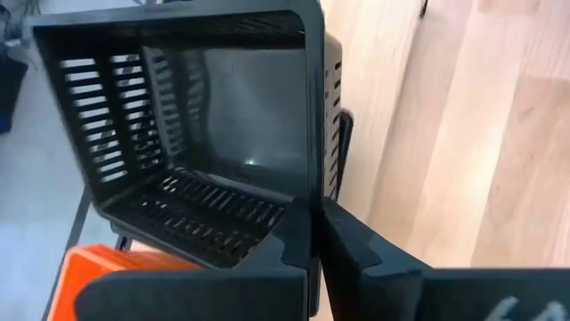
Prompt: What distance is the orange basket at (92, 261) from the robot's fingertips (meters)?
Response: 0.169 meters, roughly.

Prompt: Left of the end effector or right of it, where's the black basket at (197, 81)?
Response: Left, as far as I can tell.

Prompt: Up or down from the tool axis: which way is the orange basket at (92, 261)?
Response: You'd move down.

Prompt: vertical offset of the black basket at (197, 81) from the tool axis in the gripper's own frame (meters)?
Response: Shift 0.041 meters up.

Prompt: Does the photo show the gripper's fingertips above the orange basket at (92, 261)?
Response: Yes.

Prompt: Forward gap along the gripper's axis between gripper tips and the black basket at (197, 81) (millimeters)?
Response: Around 99 millimeters to go.

